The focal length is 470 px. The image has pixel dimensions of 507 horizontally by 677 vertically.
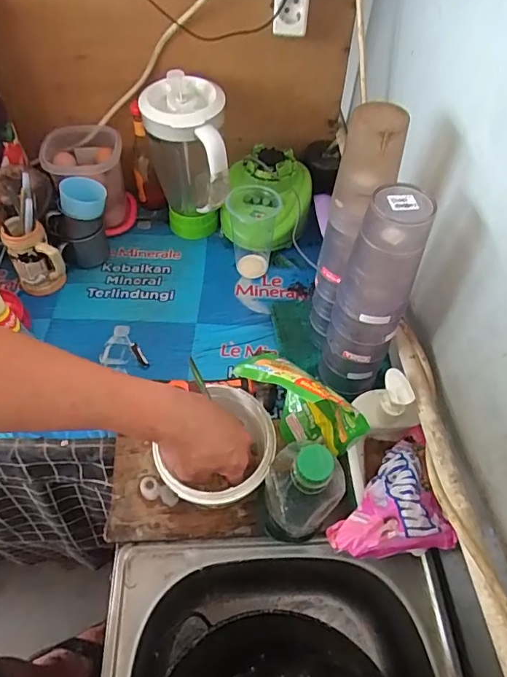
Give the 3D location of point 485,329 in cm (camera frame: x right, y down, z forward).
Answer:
(23.8, -1.0, 48.4)

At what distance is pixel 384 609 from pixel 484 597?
0.296 m

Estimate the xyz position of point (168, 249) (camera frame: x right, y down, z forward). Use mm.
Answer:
(-165, -172, 904)

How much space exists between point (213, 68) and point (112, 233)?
0.352 m

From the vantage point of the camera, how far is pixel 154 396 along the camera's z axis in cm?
43.2

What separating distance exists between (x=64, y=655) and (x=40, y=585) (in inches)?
8.78

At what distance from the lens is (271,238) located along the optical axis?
0.859m

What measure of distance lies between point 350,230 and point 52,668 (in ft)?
3.586

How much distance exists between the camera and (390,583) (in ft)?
1.939

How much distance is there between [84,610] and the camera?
1.228 meters

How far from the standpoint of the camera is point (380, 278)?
1.651 feet

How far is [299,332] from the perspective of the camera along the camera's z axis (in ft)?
2.593

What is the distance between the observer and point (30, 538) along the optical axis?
895mm

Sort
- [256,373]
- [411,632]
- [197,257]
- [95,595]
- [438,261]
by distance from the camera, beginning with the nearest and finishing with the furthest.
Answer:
[256,373], [438,261], [411,632], [197,257], [95,595]

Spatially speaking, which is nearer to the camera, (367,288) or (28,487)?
(367,288)

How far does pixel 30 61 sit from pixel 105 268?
14.22 inches

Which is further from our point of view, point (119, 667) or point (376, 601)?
point (376, 601)

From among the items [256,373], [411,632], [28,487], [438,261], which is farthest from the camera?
[28,487]

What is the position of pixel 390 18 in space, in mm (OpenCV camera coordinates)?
(203, -472, 692)

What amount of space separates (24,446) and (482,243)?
0.628 meters

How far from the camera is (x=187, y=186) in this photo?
2.729ft

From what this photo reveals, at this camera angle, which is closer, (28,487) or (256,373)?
(256,373)

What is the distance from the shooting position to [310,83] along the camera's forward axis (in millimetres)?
836
